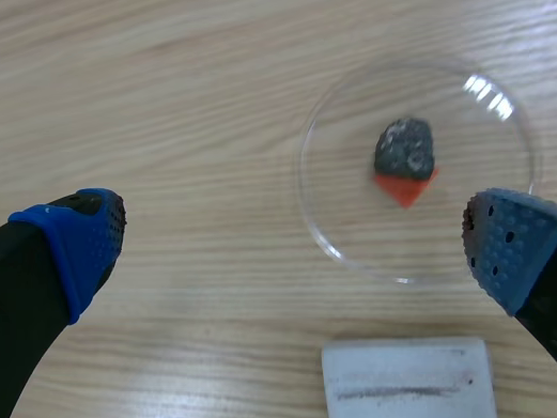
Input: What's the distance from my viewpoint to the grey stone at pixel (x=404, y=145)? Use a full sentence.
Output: From the lens, the grey stone at pixel (x=404, y=145) is about 6.2 inches away.
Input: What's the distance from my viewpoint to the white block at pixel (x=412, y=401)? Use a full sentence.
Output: From the lens, the white block at pixel (x=412, y=401) is about 6.3 inches away.
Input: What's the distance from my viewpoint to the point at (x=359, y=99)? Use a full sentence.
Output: From the lens, the point at (x=359, y=99) is about 7.2 inches away.
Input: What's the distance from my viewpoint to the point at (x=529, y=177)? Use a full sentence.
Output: From the lens, the point at (x=529, y=177) is about 6.4 inches away.
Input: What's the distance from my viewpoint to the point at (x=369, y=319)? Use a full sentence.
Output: From the lens, the point at (x=369, y=319) is about 7.1 inches away.
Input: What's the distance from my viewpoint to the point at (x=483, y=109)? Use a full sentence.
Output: From the lens, the point at (x=483, y=109) is about 6.6 inches away.
